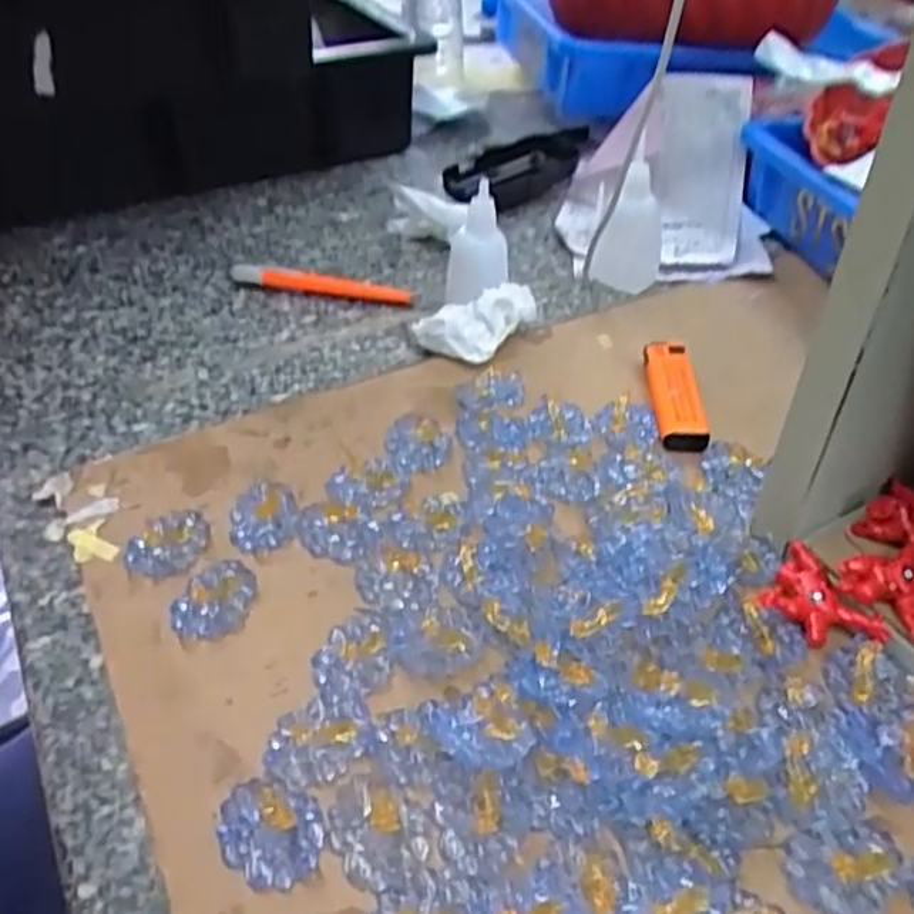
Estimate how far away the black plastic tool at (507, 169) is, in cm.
65.5
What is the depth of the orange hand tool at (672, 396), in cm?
44.0
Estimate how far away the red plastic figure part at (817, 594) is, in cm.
32.9
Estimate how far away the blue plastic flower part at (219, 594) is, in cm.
33.9
